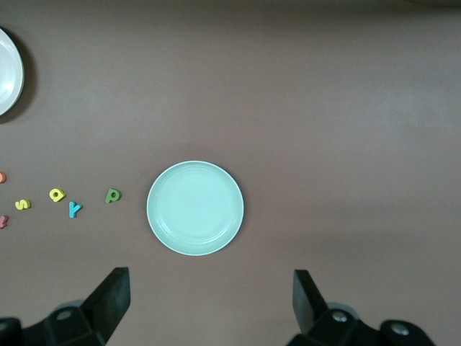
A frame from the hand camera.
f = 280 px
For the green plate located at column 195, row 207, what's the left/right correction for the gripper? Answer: Left: 0.06 meters.
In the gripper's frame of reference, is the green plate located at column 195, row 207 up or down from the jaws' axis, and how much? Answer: Down: 0.06 meters.
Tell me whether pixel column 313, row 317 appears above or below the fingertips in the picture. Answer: Below.
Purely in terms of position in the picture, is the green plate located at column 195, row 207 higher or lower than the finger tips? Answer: Higher.
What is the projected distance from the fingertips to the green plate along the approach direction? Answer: 0.43 meters.
